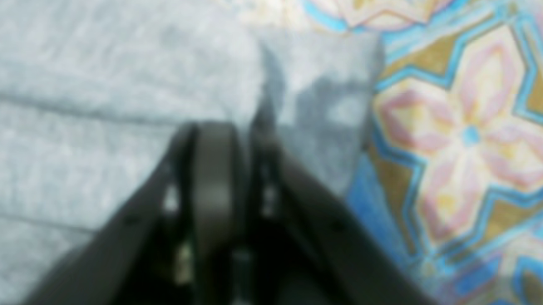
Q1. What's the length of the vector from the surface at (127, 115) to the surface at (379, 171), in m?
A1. That's roughly 0.10 meters.

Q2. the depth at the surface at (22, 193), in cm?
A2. Somewhere near 13 centimeters.

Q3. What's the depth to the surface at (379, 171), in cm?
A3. 18 centimeters, roughly.

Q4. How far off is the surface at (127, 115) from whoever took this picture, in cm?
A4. It's about 14 centimeters away.

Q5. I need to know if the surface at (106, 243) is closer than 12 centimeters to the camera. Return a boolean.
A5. true

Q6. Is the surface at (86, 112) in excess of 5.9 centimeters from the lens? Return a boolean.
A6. true

